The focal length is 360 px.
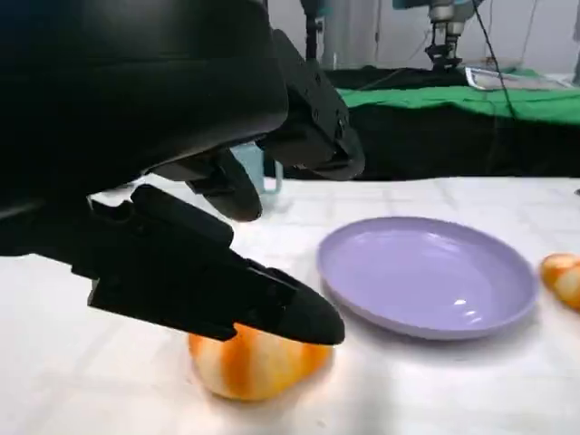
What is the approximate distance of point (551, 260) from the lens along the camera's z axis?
13.17 inches

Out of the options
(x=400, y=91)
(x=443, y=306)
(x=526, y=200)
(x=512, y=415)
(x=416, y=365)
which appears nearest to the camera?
(x=512, y=415)

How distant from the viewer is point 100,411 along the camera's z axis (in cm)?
23.7

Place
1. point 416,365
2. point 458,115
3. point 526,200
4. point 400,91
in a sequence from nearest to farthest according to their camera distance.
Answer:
1. point 416,365
2. point 526,200
3. point 458,115
4. point 400,91

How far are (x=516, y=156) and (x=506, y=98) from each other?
5.41 inches

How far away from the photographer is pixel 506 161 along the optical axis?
2.687ft

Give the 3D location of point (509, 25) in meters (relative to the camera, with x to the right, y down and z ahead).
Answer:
(1.045, -0.944, 1.716)

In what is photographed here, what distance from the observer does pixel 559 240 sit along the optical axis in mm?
415

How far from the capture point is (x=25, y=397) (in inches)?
9.83

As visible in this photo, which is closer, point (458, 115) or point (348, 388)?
point (348, 388)

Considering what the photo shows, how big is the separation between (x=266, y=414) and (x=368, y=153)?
764 millimetres

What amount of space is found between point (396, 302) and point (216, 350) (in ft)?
0.564

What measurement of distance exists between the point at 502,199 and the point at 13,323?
61.8 centimetres

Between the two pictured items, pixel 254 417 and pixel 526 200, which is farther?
pixel 526 200

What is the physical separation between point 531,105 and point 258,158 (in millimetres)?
660

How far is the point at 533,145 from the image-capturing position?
2.600 ft

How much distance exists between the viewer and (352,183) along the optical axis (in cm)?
63.0

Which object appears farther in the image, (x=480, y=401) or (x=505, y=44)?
(x=505, y=44)

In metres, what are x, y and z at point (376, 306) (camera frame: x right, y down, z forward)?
(0.073, 0.079, 0.319)

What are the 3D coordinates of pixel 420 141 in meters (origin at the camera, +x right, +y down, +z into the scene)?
(0.304, -0.188, 0.866)

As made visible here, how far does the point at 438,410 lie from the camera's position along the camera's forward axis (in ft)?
0.748

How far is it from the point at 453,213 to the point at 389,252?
158mm

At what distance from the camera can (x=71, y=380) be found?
0.261 metres
